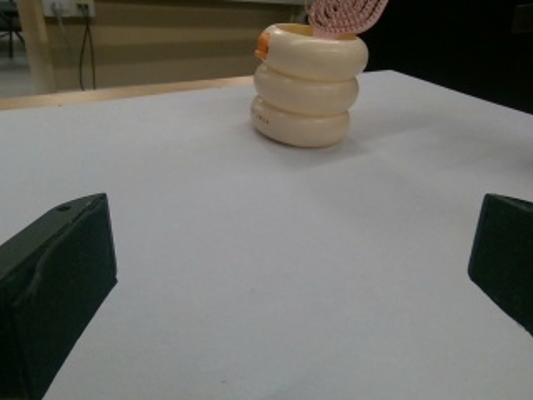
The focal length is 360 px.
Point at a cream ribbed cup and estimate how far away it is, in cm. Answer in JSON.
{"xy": [308, 85], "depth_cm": 32.0}
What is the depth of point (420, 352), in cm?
17.5
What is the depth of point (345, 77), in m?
0.321
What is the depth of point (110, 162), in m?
0.296
